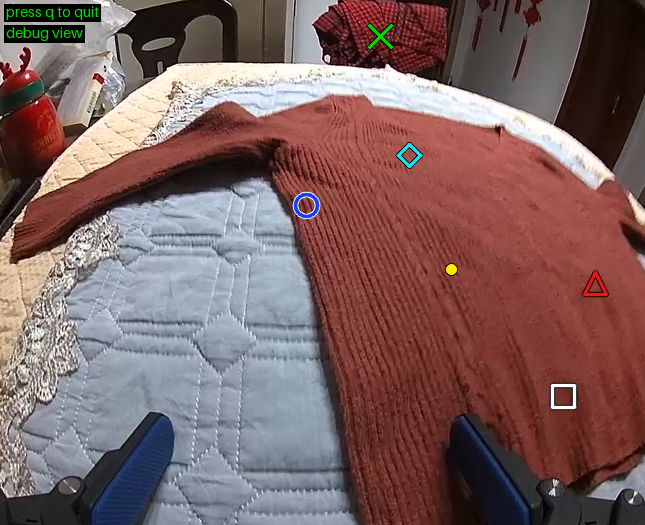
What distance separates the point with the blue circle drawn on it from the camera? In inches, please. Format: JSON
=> {"estimate_in": 7.7}
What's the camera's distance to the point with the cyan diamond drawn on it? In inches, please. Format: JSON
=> {"estimate_in": 10.5}
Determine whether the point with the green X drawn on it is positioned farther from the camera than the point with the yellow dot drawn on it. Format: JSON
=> {"estimate": true}
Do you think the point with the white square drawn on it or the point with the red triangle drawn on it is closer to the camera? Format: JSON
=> {"estimate": "point with the white square drawn on it"}
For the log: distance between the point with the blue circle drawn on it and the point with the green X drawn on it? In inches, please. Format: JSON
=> {"estimate_in": 44.6}
